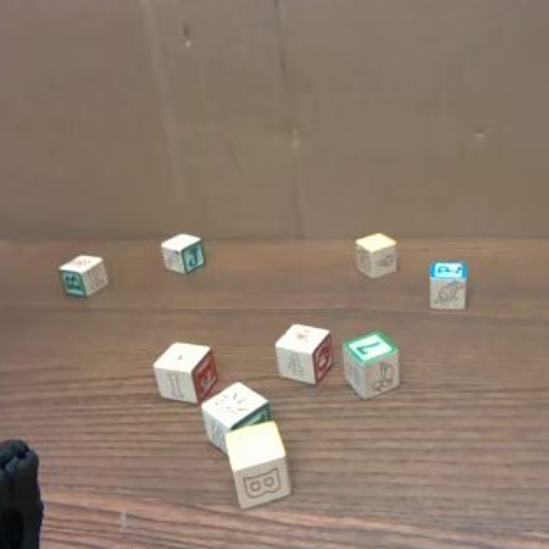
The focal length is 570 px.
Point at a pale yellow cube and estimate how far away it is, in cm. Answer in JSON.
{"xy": [256, 449], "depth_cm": 31.3}
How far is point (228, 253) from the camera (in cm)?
63.3
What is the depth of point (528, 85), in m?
0.54
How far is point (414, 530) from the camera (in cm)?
29.4
